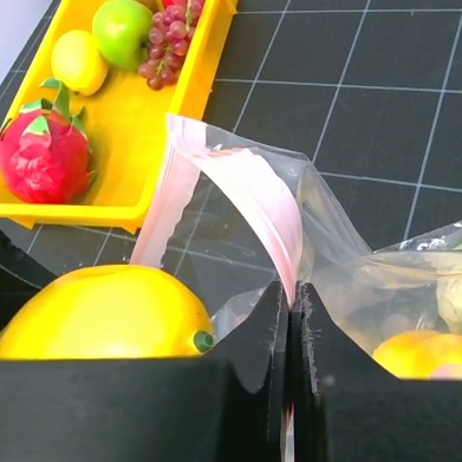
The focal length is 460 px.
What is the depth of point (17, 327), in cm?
14.6
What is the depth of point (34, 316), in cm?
14.6
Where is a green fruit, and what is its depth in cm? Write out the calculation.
Position in the image: (123, 23)
Opposite edges: (92, 27), (146, 37)
Size in pixels = √((146 - 92)² + (37 - 27)²) = 55 px
True size ≈ 6.6 cm
Distance from the camera = focal length · true size / size in pixels = 460 · 6.6 / 55 = 55.2 cm
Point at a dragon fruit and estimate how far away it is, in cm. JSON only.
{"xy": [41, 151], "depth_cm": 47.5}
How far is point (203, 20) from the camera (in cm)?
50.8
